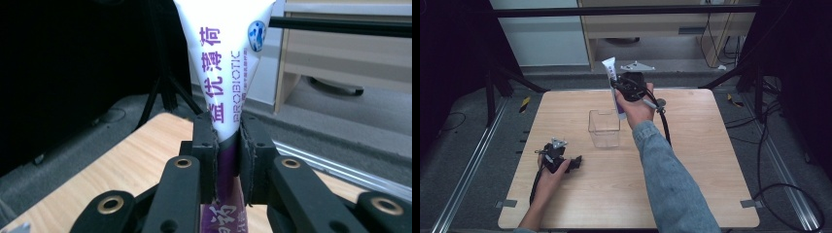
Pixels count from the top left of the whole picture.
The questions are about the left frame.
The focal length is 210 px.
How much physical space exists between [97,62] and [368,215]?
1.533 meters

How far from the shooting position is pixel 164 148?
481 millimetres

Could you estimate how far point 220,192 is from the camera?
0.094 metres

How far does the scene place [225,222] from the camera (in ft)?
0.324

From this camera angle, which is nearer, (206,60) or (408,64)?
(206,60)

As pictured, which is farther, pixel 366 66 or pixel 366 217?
pixel 366 66

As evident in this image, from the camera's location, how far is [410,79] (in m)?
0.983

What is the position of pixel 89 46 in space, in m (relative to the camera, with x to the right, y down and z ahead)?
(-0.704, -0.424, 1.266)

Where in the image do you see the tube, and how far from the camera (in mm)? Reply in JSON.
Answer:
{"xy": [225, 73], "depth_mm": 80}

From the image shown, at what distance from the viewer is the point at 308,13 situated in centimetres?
105.1

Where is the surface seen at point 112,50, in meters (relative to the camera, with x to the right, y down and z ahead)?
(-0.621, -0.442, 1.399)

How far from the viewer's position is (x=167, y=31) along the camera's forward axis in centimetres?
134.1

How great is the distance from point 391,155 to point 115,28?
1776 mm

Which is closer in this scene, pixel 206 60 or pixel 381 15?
pixel 206 60

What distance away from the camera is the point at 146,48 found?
1.626 m

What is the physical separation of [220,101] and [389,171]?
136.0 centimetres

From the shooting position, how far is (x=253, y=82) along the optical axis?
4.751ft

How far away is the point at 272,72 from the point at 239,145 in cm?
133.4
